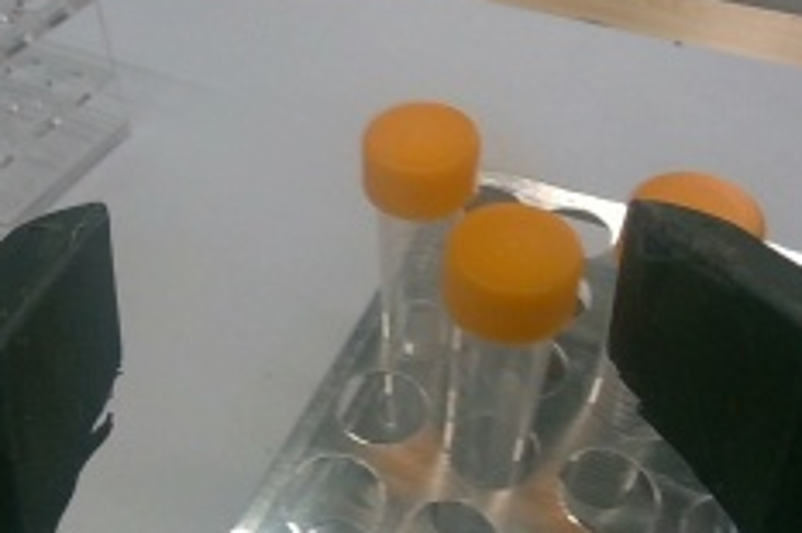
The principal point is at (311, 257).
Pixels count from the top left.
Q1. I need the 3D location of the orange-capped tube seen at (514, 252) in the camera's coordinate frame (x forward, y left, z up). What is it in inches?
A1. (4.4, -1.2, 0.0)

